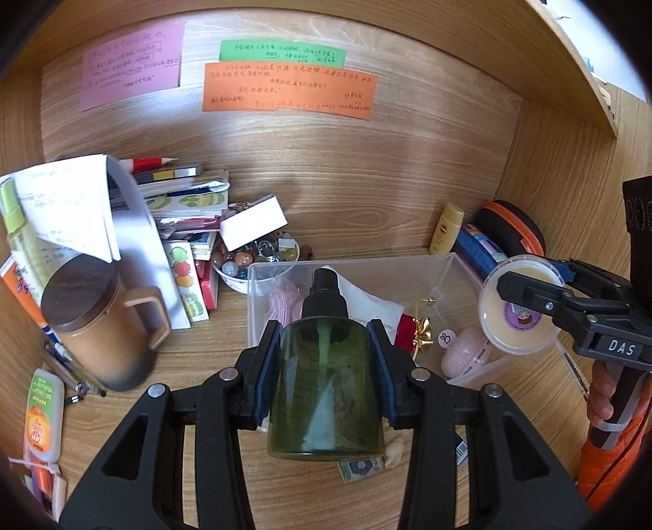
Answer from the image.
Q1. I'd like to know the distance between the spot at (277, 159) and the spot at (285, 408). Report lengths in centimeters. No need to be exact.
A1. About 29 centimeters

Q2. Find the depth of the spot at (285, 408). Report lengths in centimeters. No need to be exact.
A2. About 7 centimeters

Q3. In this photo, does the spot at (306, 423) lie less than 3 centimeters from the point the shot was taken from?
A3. No

